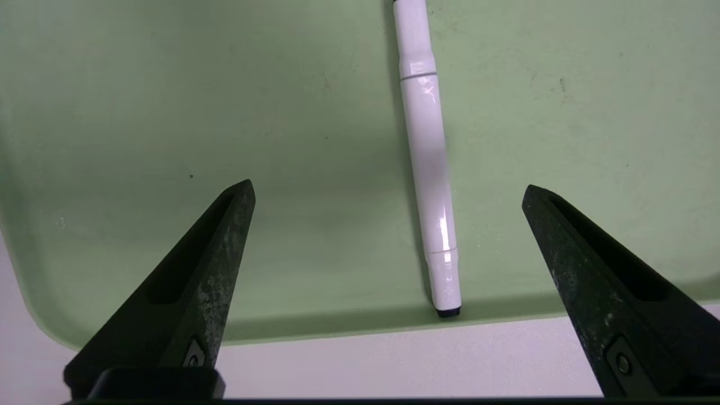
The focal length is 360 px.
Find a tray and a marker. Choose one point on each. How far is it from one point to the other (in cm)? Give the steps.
Tray: pixel (169, 113), depth ~ 17.1 cm
Marker: pixel (428, 169), depth ~ 16.6 cm
Offset across the image ~ 12.5 cm
Depth offset = 17.1 - 16.6 = 0.5 cm
Straight-line distance = sqrt(offset across the image**2 + depth offset**2) = sqrt(12.5**2 + 0.5**2) = 12.5 cm
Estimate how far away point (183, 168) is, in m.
0.176
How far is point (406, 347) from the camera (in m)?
0.201
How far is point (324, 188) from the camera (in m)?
0.180
